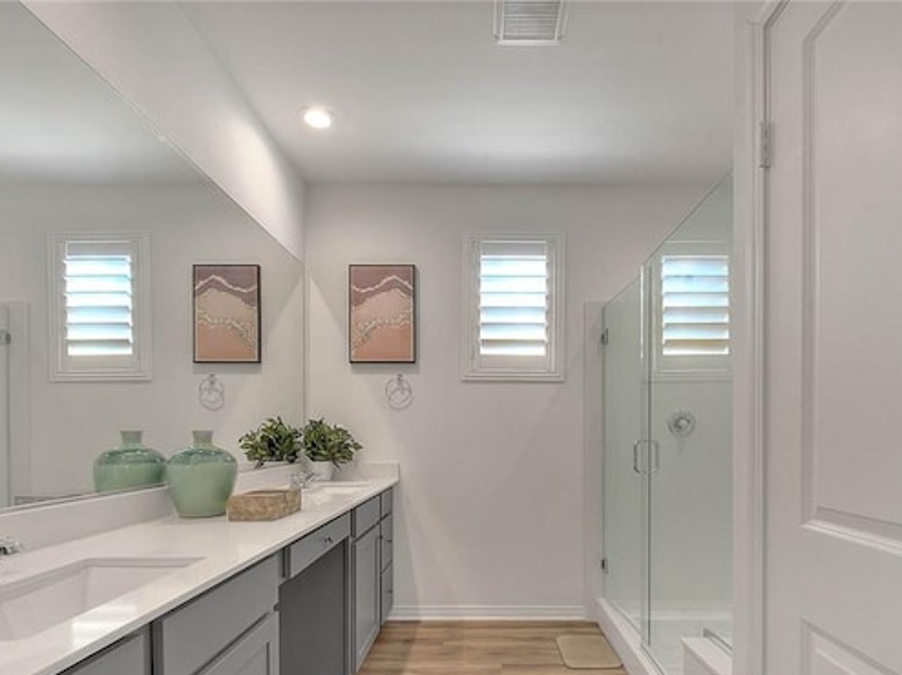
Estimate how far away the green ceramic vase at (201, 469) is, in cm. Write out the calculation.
Opposite edges: (201, 430), (201, 517)
Actual size ≈ 29.7 cm
Apparent size = 517 - 430 = 87 px
Focal length ≈ 590 px
Distance = focal length × actual size / apparent size = 590 × 29.7 / 87 = 201.4 cm
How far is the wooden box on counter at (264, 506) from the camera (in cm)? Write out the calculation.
Opposite edges: (227, 508), (301, 504)
Actual size ≈ 24.8 cm
Apparent size = √((301 - 227)² + (508 - 504)²) = 74 px
Distance = focal length × actual size / apparent size = 590 × 24.8 / 74 = 197.7 cm
